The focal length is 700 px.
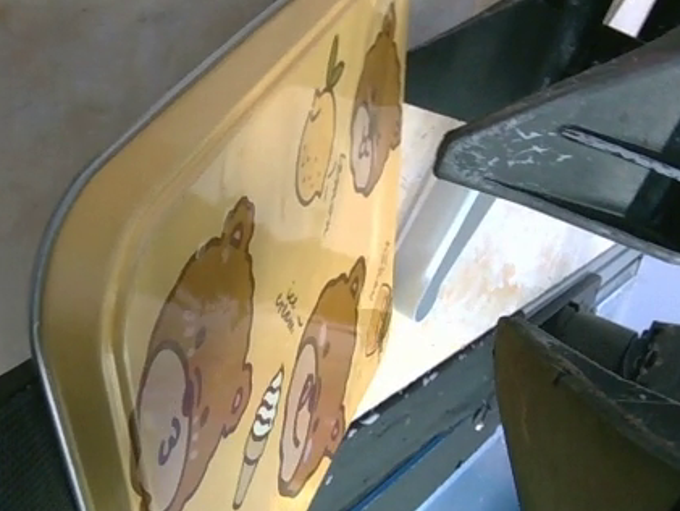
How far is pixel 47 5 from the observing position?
147mm

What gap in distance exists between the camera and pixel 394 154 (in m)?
0.26

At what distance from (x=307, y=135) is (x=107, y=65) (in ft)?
0.17

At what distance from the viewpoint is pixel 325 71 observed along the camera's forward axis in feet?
0.55

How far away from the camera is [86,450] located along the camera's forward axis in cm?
10.5

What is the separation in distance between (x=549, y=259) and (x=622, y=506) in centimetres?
47.3

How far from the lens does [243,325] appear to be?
0.490 feet

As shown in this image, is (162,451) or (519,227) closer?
(162,451)

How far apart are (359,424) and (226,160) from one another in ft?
0.90

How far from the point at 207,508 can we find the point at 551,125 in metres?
0.13

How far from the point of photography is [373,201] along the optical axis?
0.805 feet

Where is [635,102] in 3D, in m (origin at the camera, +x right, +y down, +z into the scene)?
(0.080, -0.042, 0.193)

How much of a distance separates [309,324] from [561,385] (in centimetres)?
10.1

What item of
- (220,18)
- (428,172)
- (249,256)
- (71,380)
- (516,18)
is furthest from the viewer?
(428,172)

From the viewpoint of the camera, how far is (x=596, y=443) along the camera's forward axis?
0.325 ft

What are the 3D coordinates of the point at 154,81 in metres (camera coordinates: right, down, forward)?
(-0.049, -0.045, 0.178)

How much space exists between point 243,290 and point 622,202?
0.410 feet

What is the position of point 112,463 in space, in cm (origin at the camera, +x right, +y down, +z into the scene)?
(-3.6, 3.3, 10.9)

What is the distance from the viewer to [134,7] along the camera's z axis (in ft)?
0.54

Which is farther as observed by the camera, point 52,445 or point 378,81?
point 378,81

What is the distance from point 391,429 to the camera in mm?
405

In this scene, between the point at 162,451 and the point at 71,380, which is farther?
the point at 162,451

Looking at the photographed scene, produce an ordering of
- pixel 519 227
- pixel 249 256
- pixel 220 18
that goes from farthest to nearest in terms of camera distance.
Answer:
pixel 519 227 > pixel 220 18 > pixel 249 256
